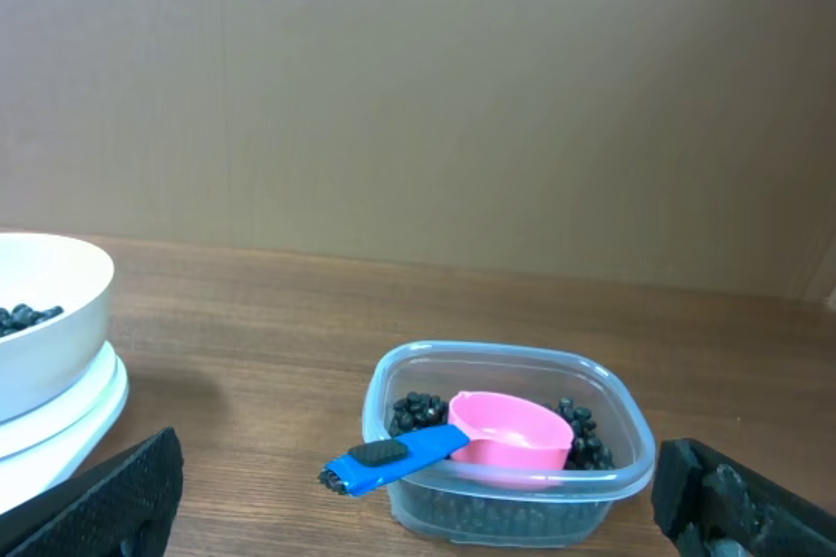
gripper advance to level with the pink scoop located at [513, 427]:
0.18m.
forward distance from the fingertips along the approach axis to the white bowl located at [45, 271]:
0.26m.
offset from gripper axis to the scale located at [6, 461]:
0.23m left, 0.14m down.
the pink scoop located at [513, 427] lateral side vs the fingertips:
Right.
end effector lateral offset to the white bowl located at [45, 271]:
0.28m left.
TCP to the scale located at [6, 461] along tool axis:
0.14m.
